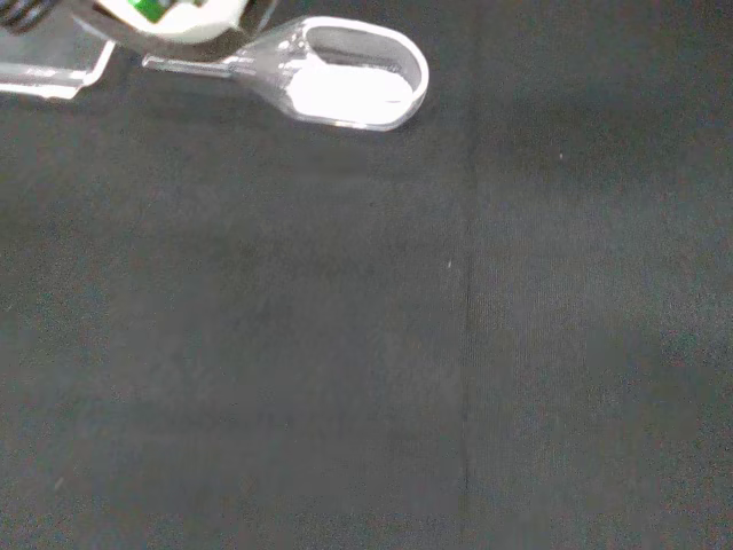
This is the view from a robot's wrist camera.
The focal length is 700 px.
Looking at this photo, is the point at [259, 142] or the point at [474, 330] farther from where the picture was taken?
The point at [259, 142]
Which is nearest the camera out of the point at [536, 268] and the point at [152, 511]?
The point at [152, 511]
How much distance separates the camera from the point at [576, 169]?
25.4 centimeters
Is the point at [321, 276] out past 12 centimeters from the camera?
Yes
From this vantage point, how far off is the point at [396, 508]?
20.1 centimeters
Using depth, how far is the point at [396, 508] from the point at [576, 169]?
13.6 centimeters
